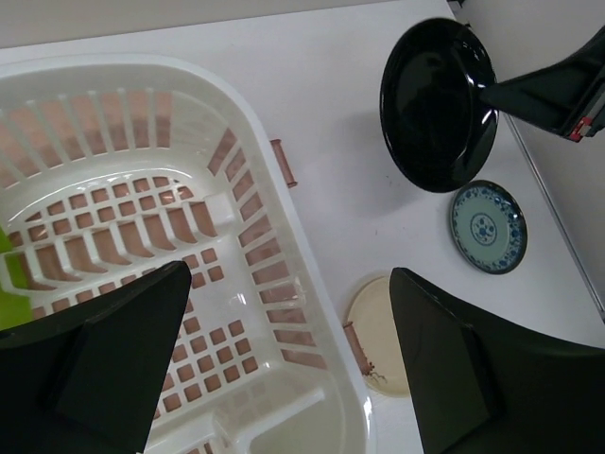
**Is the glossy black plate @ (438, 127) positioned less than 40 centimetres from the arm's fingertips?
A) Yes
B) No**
A

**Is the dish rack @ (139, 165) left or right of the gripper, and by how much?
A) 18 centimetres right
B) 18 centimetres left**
B

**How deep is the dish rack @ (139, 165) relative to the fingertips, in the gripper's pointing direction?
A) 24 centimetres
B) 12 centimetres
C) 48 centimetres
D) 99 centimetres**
A

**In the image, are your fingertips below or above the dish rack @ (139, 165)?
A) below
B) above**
A

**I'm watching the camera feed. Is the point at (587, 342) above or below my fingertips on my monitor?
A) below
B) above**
A

